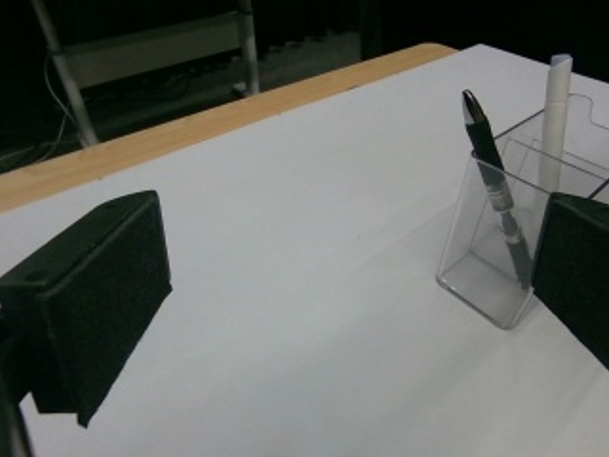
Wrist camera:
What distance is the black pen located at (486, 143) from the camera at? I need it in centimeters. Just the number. 21
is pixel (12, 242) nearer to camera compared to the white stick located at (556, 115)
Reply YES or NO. NO
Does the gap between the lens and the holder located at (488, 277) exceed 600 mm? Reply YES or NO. NO
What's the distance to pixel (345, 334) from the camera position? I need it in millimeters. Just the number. 260
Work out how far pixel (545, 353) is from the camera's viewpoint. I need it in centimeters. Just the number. 24
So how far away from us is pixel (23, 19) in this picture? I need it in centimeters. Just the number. 146
